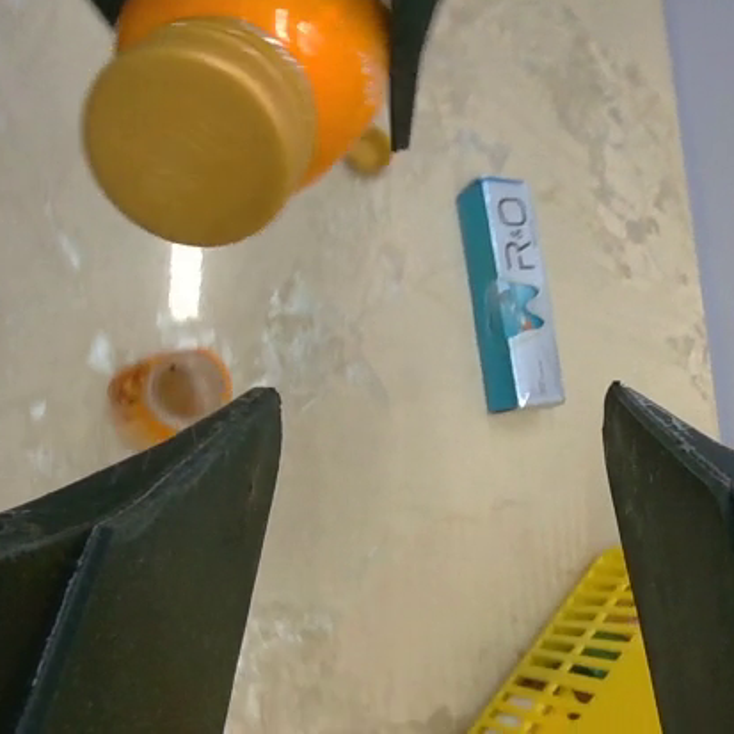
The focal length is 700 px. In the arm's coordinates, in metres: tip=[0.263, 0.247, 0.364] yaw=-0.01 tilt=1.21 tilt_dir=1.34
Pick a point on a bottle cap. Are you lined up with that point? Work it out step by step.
Bottle cap: at (201, 119)
Spot straight below the gripper: (165, 476)
Offset right in the picture ≈ -0.055 m (as if seen from straight overhead; perspective puts the point's pixel right of the landing spot)
Offset up in the picture ≈ 0.045 m
Picture right, in the arm's axes = (cos(yaw), sin(yaw)) = (cos(-0.01), sin(-0.01)) = (1.000, -0.010)
Picture up, in the arm's axes = (-sin(yaw), cos(yaw)) = (0.010, 1.000)
Move = offset right × picture right + offset up × picture up = -0.055 × (1.000, -0.010) + 0.045 × (0.010, 1.000) = (-0.055, 0.046) m
Goal = tip + move = (0.263, 0.247) + (-0.055, 0.046) = (0.208, 0.293) m
Distance to move = √((-0.055)² + 0.046²) = 0.072 m
Lined up (within 0.02 m)? 0.072 ≥ 0.02, so no
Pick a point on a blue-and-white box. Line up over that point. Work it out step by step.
Blue-and-white box: at (512, 308)
Spot straight below the gripper: (165, 476)
Offset right in the picture ≈ 0.239 m
Offset up in the picture ≈ 0.135 m
Picture right, in the arm's axes = (cos(yaw), sin(yaw)) = (cos(-0.01), sin(-0.01)) = (1.000, -0.010)
Picture up, in the arm's axes = (-sin(yaw), cos(yaw)) = (0.010, 1.000)
Move = offset right × picture right + offset up × picture up = 0.239 × (1.000, -0.010) + 0.135 × (0.010, 1.000) = (0.240, 0.133) m
Goal = tip + move = (0.263, 0.247) + (0.240, 0.133) = (0.503, 0.380) m
Distance to move = √(0.240² + 0.133²) = 0.274 m
Lined up before the move (within 0.02 m)? 0.274 ≥ 0.02, so no
